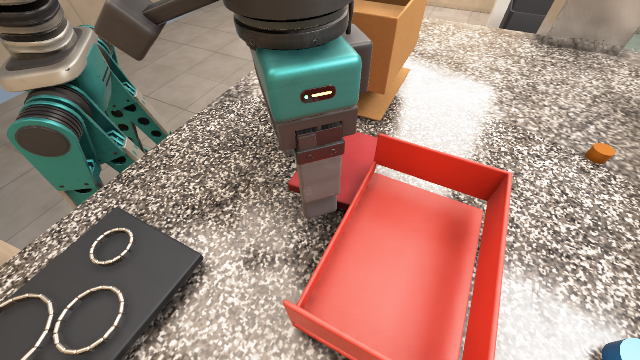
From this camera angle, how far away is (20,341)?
0.564 ft

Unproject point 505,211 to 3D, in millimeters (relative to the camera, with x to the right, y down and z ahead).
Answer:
(118, 20, 173)

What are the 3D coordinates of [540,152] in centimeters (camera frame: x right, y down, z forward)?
(23.1, -2.9, 28.5)

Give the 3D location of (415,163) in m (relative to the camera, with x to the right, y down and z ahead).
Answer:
(0.079, -0.014, 0.227)

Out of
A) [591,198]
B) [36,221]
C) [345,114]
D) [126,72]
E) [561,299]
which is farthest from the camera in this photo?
[126,72]

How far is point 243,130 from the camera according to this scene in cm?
32.0

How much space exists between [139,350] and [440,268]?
21.3cm

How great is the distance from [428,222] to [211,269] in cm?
17.8

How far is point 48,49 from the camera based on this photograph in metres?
0.469

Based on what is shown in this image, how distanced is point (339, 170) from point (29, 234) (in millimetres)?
1787

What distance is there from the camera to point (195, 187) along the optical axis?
0.875 feet

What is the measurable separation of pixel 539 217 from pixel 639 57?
393 millimetres

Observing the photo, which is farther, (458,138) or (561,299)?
(458,138)

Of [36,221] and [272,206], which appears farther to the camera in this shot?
[36,221]

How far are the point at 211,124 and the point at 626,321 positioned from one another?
0.401 meters

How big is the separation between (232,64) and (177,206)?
2340mm

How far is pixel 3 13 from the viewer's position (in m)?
0.416

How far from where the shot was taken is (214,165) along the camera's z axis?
28.5 cm

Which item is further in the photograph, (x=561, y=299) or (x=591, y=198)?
(x=591, y=198)

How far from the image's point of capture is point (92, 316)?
0.592 feet

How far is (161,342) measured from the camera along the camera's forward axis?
0.182m

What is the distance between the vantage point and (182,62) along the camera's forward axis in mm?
2330

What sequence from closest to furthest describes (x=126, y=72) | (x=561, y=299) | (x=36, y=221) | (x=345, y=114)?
(x=345, y=114)
(x=561, y=299)
(x=36, y=221)
(x=126, y=72)
